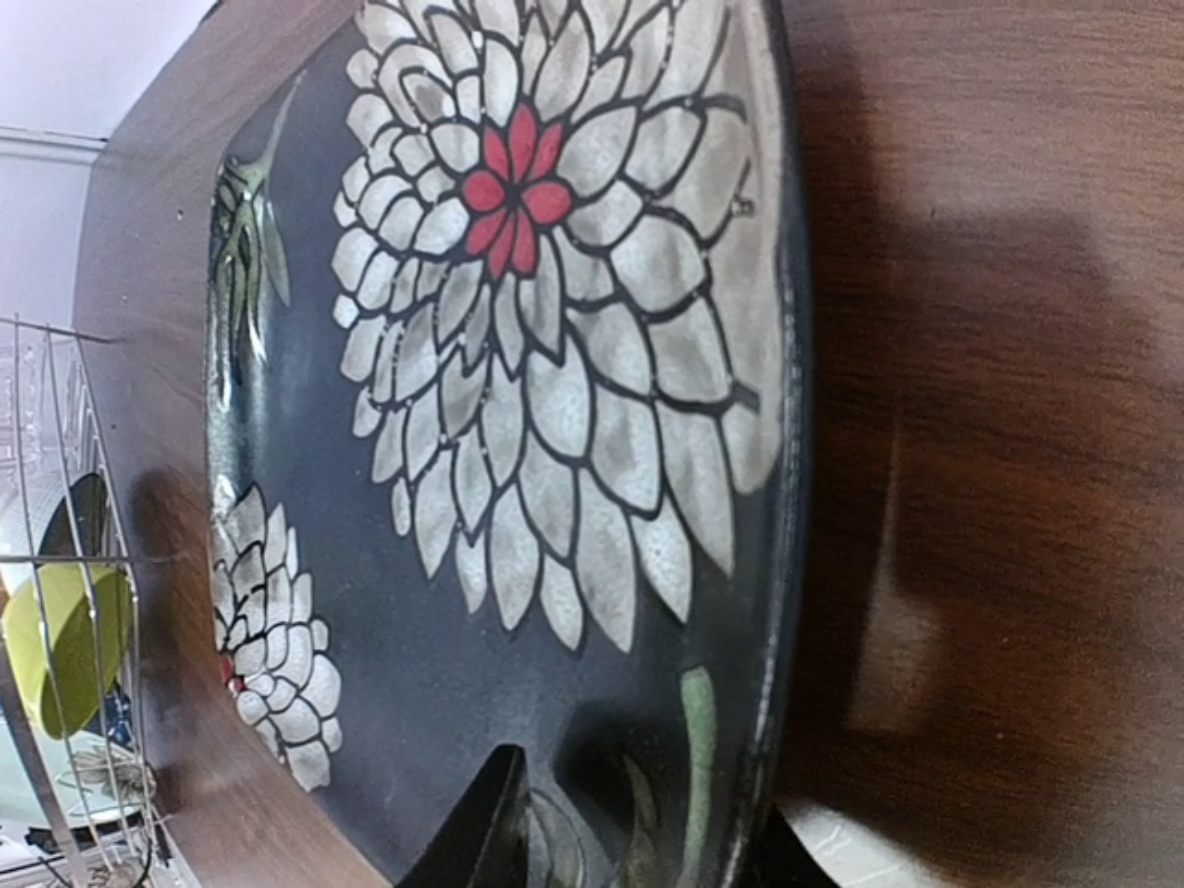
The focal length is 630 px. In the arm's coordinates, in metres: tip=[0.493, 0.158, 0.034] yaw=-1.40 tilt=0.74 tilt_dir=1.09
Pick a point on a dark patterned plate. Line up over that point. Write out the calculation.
Dark patterned plate: pixel (507, 254)
Where the gripper would land: (610, 776)
Error right in the image ~ -0.017 m
Error up in the image ~ 0.085 m
Image right, in the arm's axes = (cos(yaw), sin(yaw)) = (cos(-1.40), sin(-1.40)) = (0.170, -0.985)
Image up, in the arm's axes = (-sin(yaw), cos(yaw)) = (0.985, 0.170)
Move = error right * image right + error up * image up = -0.017 * (0.170, -0.985) + 0.085 * (0.985, 0.170) = (0.081, 0.031) m
Target = tip + move = (0.493, 0.158) + (0.081, 0.031) = (0.574, 0.189) m
Length of the move = sqrt(0.081**2 + 0.031**2) = 0.087 m
Lined up before moving (within 0.02 m)? 0.087 >= 0.02, so no
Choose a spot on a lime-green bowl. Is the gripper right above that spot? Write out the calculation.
Lime-green bowl: pixel (63, 581)
Where the gripper would land: (610, 776)
Error right in the image ~ -0.316 m
Error up in the image ~ -0.014 m (measured parallel to the ground, though from here the point appears above the landing spot)
Image right, in the arm's axes = (cos(yaw), sin(yaw)) = (cos(-1.40), sin(-1.40)) = (0.170, -0.985)
Image up, in the arm's axes = (-sin(yaw), cos(yaw)) = (0.985, 0.170)
Move = error right * image right + error up * image up = -0.316 * (0.170, -0.985) + (-0.014) * (0.985, 0.170) = (-0.068, 0.309) m
Target = tip + move = (0.493, 0.158) + (-0.068, 0.309) = (0.425, 0.467) m
Length of the move = sqrt((-0.068)**2 + 0.309**2) = 0.316 m
Lined up (within 0.02 m)? 0.316 >= 0.02, so no
